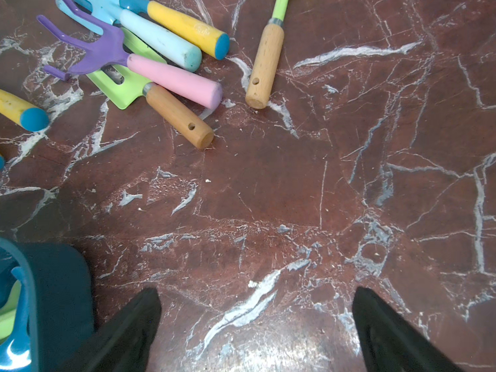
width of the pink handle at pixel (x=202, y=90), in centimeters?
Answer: Close to 2.3 cm.
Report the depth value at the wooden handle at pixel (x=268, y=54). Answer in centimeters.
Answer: I'd say 22.1 cm.
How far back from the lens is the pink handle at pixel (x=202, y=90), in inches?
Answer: Roughly 8.6 in.
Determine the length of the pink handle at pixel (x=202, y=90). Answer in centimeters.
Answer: It measures roughly 10.8 cm.
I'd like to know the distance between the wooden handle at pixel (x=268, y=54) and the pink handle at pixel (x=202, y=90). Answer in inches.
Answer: That's roughly 2.9 in.
